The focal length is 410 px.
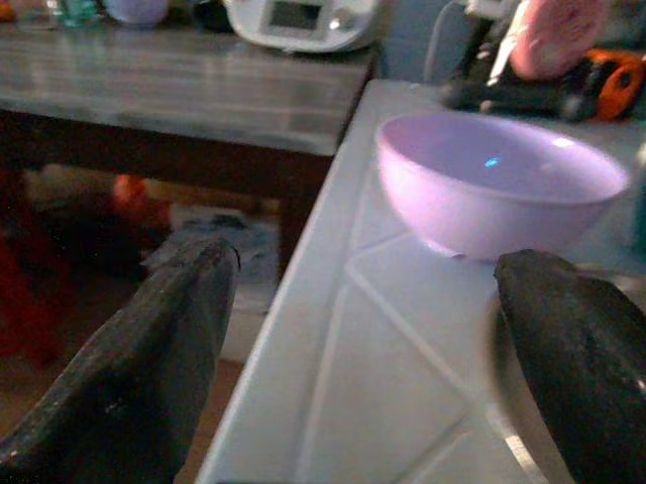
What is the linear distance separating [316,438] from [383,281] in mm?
92

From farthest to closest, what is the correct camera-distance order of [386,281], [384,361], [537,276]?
[386,281] → [384,361] → [537,276]

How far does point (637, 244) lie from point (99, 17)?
100.0cm

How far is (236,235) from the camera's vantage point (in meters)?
0.983

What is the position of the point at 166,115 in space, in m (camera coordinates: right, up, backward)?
(-0.157, 0.124, -0.414)

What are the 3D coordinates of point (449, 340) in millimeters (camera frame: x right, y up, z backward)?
(57, -45, -181)

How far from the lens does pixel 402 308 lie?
19.7 cm

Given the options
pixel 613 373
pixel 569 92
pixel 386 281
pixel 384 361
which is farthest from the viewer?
pixel 569 92

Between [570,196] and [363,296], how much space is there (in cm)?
13.7

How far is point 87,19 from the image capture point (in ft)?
2.681

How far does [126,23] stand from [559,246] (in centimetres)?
92.8

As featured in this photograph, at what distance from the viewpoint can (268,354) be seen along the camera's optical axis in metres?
0.168

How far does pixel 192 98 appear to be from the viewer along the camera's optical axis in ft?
1.512

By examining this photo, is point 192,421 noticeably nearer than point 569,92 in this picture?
Yes

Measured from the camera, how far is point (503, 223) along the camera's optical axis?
0.175m

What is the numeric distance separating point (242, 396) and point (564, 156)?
0.752 ft

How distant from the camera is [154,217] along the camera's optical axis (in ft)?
3.603

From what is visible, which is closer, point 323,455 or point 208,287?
point 208,287

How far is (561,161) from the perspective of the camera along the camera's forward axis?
0.817 ft

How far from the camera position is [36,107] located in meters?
0.432

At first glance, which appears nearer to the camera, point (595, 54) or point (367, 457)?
point (367, 457)

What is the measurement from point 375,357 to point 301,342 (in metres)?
0.032

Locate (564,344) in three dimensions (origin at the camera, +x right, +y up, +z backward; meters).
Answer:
(0.043, -0.019, -0.072)
